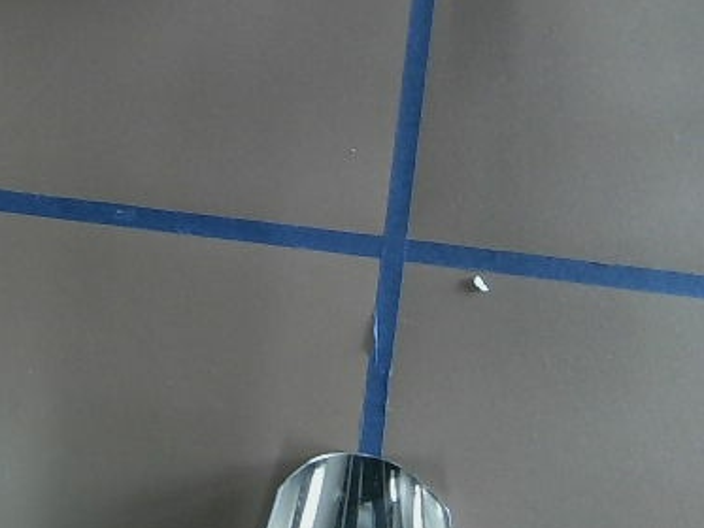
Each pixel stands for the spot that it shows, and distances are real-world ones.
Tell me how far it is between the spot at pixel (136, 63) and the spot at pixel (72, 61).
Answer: 3.0cm
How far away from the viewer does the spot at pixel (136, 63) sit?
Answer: 38.5cm
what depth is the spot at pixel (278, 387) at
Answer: 38.2cm
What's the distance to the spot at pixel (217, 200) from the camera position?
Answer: 38.4cm
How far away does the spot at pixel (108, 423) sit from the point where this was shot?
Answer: 37.9cm
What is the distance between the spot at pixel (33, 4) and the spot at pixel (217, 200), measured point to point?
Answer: 12.6cm
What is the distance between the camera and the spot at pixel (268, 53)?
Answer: 38.8cm
